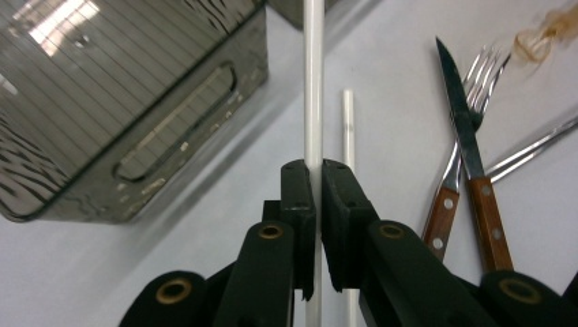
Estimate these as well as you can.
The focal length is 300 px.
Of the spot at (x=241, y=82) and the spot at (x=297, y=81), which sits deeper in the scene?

spot at (x=297, y=81)

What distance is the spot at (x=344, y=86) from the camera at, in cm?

22.0

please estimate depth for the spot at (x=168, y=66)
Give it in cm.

22.1

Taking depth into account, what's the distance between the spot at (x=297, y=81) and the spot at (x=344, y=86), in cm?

3.5

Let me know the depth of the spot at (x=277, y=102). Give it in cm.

21.6

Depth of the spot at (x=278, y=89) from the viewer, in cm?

21.9

